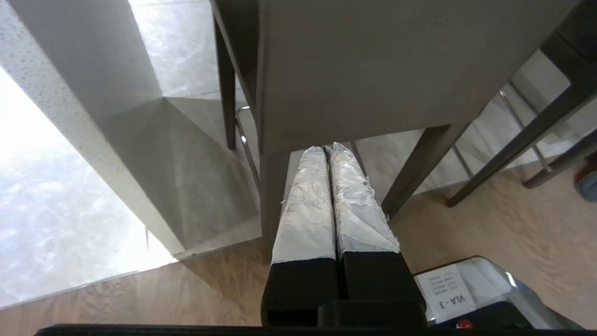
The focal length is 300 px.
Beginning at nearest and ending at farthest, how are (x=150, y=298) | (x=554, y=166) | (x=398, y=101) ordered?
(x=398, y=101) → (x=150, y=298) → (x=554, y=166)

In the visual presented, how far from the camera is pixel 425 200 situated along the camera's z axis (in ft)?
3.38

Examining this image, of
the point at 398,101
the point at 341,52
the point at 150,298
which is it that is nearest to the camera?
the point at 341,52

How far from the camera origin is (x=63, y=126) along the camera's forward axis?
1.143ft

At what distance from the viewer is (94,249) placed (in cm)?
81.7

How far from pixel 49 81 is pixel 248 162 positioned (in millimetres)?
726

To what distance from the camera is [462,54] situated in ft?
1.14

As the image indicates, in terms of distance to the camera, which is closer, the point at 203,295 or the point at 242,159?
the point at 203,295

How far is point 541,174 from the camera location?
3.400 feet

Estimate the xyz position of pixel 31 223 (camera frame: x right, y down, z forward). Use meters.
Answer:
(-0.734, 0.142, 0.830)

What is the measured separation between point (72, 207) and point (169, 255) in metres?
0.32

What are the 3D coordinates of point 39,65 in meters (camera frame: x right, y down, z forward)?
(-0.242, -0.100, 0.282)

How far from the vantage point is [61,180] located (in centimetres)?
90.4

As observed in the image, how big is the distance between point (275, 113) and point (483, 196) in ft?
3.29

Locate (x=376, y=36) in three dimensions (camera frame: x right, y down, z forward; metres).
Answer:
(0.074, -0.129, 0.287)

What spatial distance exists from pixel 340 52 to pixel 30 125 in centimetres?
114.9

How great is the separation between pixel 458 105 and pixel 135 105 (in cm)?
58.7

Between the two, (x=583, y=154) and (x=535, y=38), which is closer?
(x=535, y=38)

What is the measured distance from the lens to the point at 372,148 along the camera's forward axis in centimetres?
111.0

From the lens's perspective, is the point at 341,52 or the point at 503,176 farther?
the point at 503,176

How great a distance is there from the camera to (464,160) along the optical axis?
1.13 meters

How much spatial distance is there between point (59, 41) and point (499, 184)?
127.2cm

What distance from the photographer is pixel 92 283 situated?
77.6 centimetres
